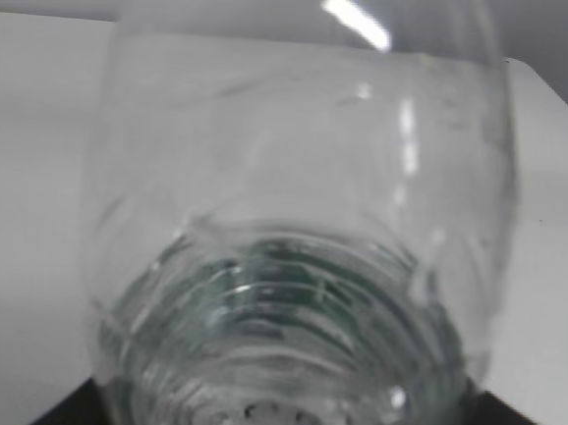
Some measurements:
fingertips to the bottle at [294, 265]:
9.0 centimetres.
